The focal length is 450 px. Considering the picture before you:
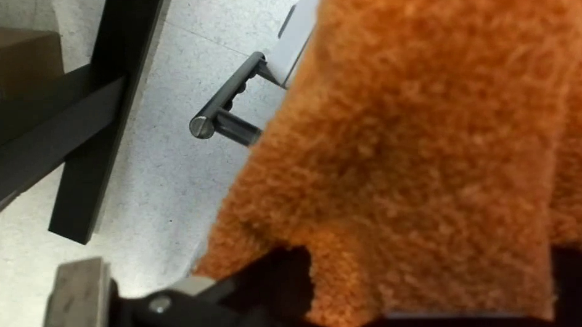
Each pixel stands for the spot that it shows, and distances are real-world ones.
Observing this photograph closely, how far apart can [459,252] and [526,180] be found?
0.022m

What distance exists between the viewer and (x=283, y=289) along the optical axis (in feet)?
0.362

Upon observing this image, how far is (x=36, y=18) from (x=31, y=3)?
21mm

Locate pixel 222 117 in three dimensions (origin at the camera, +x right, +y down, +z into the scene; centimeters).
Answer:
(-4.5, -3.0, 30.2)

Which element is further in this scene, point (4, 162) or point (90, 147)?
point (90, 147)

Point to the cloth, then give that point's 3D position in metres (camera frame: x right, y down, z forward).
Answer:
(446,127), at (0.034, -0.008, 0.096)

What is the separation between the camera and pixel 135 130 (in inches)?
30.97

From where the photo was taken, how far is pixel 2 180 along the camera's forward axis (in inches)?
19.45

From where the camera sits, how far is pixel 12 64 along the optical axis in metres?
0.641

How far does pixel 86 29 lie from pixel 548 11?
76.0 centimetres

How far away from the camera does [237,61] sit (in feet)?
2.352

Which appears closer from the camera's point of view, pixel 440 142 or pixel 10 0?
pixel 440 142

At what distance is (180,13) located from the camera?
699 mm

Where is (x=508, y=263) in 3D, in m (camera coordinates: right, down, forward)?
(0.048, 0.022, 0.097)

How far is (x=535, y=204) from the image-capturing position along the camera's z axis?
0.095 metres

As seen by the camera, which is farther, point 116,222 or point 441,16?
point 116,222

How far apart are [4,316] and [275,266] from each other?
43.53 inches

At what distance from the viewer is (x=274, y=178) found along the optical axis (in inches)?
4.46
